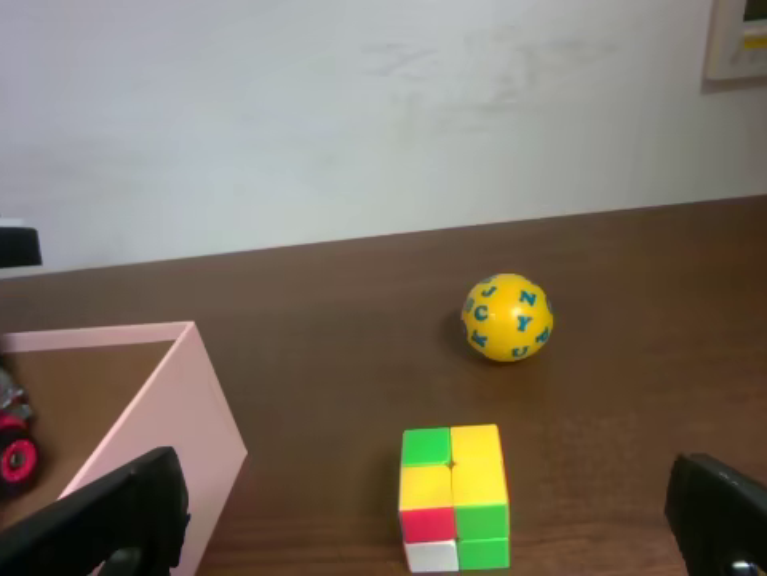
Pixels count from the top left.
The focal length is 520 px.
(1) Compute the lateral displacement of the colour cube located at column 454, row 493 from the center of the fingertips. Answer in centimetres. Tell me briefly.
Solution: Should be 0.9cm to the right.
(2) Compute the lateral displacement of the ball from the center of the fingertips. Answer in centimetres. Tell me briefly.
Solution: Should be 4.9cm to the right.
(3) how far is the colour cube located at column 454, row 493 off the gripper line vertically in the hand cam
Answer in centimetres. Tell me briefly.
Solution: Looks like 11.1cm down.
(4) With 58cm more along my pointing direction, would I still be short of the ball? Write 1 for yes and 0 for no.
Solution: 0
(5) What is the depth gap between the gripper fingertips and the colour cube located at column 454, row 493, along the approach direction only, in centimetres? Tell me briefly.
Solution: Close to 10.2cm.
